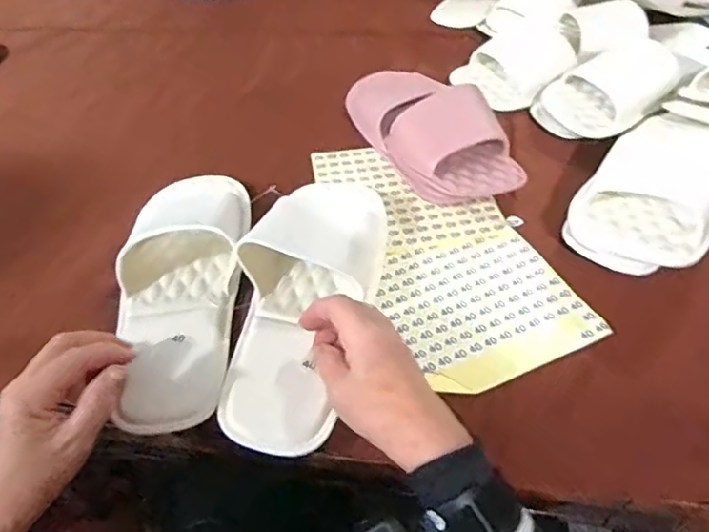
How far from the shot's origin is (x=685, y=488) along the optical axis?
1.320ft

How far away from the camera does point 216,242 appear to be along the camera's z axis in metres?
0.522

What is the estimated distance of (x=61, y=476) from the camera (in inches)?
13.53

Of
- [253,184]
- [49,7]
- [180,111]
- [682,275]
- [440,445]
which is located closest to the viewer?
[440,445]

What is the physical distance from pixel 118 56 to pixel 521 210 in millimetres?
595

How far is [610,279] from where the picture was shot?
48.8 cm

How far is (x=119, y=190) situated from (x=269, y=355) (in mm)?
279

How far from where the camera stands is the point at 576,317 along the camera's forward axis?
46.2 centimetres

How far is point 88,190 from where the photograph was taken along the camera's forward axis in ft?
1.952

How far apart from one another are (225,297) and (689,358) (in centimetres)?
37.0

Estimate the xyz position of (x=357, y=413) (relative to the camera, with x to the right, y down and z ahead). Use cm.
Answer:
(0.2, 9.2, 34.7)

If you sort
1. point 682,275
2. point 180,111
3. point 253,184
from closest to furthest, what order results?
1. point 682,275
2. point 253,184
3. point 180,111

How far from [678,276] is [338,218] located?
29.0 centimetres

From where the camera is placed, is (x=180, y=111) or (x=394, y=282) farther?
(x=180, y=111)

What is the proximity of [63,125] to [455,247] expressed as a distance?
0.498 m

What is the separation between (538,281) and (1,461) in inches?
16.61

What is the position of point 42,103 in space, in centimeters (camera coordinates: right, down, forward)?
(-40.4, -21.0, 70.4)

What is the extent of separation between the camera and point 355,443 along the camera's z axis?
1.486ft

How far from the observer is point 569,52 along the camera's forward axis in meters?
0.661

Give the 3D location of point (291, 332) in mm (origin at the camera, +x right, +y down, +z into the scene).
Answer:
(-51, 54, 448)

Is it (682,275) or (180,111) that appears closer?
(682,275)

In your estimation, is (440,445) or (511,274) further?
(511,274)

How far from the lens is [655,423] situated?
0.407 metres
